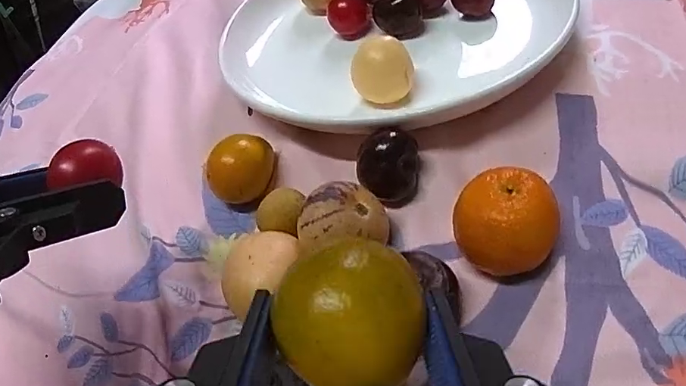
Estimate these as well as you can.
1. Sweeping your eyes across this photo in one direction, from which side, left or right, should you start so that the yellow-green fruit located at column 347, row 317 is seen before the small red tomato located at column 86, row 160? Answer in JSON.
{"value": "right"}
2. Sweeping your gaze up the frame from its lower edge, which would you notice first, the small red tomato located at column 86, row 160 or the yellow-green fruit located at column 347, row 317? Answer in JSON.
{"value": "the yellow-green fruit"}
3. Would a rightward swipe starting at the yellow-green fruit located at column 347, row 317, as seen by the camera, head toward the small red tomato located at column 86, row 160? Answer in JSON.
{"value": "no"}
